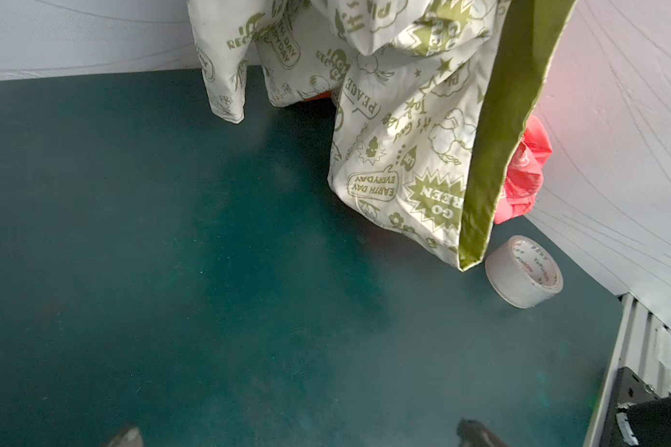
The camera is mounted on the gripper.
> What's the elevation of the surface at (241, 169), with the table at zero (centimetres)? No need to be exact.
0 centimeters
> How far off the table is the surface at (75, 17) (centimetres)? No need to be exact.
6 centimeters
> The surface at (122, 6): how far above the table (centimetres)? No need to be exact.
7 centimeters
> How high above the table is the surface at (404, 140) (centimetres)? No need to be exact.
15 centimeters
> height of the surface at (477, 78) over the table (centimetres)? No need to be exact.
22 centimeters
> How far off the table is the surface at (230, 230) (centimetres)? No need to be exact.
0 centimeters
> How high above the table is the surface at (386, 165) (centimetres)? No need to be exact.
12 centimeters
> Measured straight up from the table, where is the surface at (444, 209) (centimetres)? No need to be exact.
13 centimeters
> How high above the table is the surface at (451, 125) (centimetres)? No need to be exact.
18 centimeters
